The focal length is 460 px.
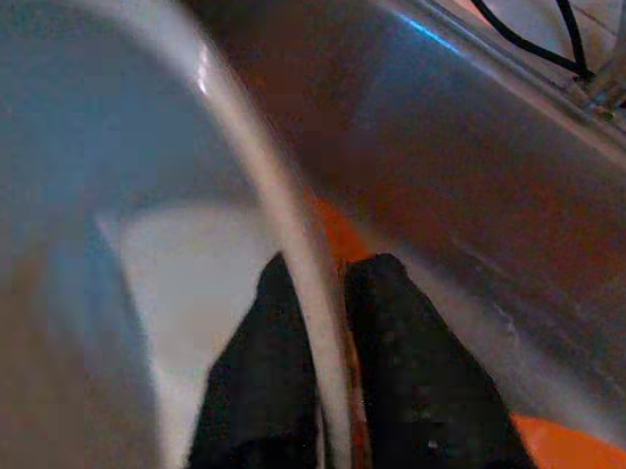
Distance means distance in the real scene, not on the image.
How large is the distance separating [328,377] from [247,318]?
16 millimetres

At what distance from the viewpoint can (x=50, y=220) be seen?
127 mm

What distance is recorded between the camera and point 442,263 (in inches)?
14.38

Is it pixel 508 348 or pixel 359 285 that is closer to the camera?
pixel 359 285

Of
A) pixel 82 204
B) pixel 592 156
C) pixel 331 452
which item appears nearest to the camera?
pixel 331 452

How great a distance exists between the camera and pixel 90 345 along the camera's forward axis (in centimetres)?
13.5

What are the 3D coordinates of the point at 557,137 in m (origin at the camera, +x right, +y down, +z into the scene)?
(0.152, -0.061, 0.288)

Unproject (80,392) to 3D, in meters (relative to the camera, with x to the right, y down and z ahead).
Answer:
(-0.070, 0.047, 0.134)

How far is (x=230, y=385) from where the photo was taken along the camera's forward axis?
6.0cm

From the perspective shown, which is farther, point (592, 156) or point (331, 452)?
point (592, 156)

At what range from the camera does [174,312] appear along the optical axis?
0.127 meters

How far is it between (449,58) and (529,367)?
23.6 cm

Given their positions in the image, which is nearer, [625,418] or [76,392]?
[76,392]

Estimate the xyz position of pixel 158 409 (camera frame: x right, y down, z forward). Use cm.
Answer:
(-4.5, 5.1, 13.2)

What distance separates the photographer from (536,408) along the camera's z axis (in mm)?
340

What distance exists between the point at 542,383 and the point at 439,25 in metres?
0.269

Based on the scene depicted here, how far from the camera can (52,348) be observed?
0.135 m

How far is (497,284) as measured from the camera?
1.166 feet

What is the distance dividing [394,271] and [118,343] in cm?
9.5

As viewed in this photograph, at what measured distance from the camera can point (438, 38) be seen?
0.290 m

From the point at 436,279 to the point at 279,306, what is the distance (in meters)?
0.320

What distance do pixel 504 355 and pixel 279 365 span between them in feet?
1.118

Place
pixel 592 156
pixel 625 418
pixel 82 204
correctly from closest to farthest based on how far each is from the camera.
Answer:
pixel 82 204 < pixel 592 156 < pixel 625 418
